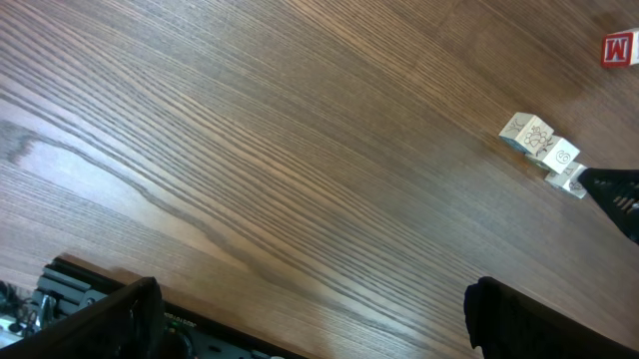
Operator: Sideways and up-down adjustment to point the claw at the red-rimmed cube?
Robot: 29.5 cm right, 4.5 cm up
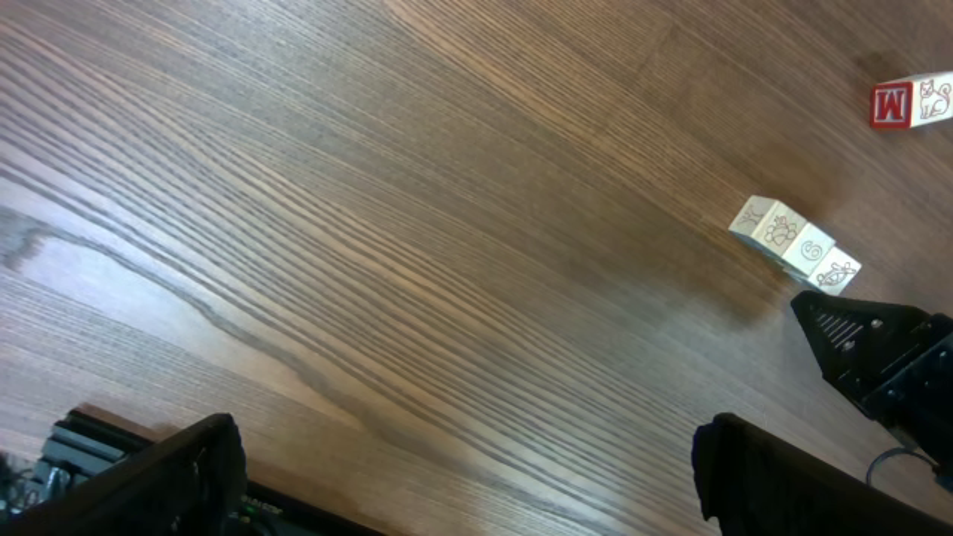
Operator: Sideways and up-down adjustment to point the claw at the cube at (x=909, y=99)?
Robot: 28.8 cm right, 3.4 cm up
